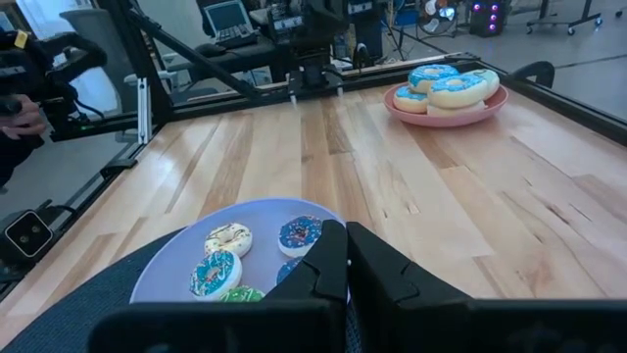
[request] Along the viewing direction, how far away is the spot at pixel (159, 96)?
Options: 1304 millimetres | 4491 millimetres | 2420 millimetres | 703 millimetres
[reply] 703 millimetres
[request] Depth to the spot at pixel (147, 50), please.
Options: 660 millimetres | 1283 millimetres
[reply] 660 millimetres
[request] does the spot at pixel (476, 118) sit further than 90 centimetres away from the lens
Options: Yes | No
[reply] No
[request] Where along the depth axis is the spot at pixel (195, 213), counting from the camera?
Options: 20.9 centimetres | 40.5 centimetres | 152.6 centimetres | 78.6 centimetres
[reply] 40.5 centimetres
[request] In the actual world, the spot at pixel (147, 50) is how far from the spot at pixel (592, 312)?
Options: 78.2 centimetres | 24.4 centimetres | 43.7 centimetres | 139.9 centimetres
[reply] 78.2 centimetres
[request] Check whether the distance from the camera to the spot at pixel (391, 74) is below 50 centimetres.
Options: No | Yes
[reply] No
